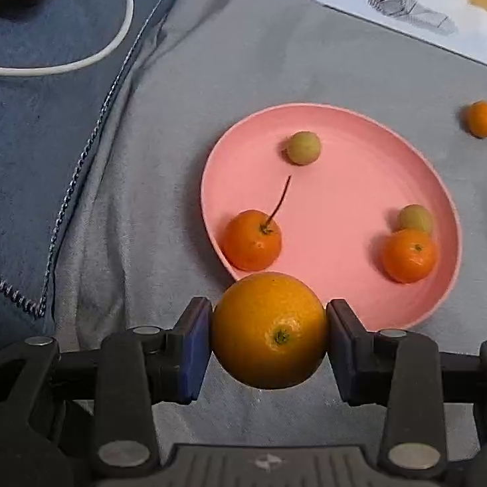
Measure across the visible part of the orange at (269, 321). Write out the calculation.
Actual size ≈ 3.2 cm
Opposite edges: (267, 389), (271, 273)
Apparent size = √((271 − 267)² + (389 − 273)²) = 116 px
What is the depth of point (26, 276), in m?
0.222
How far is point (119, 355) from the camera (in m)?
0.090
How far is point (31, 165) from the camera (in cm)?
22.5
